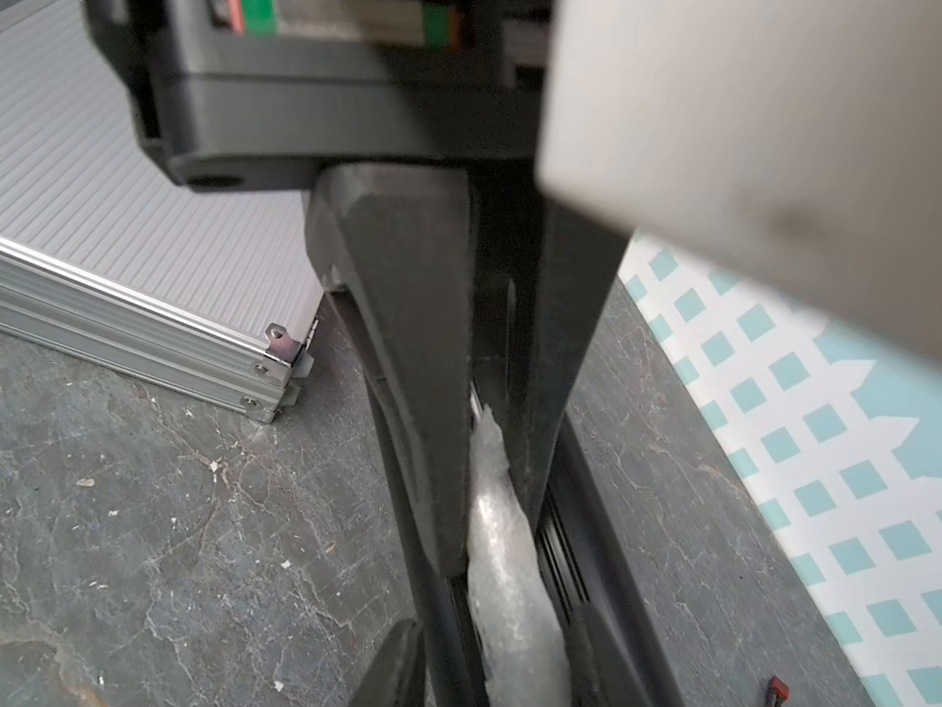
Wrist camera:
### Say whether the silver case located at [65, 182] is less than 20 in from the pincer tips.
Yep

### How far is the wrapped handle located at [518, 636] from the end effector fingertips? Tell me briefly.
The separation between the fingertips and the wrapped handle located at [518, 636] measures 0.7 cm.

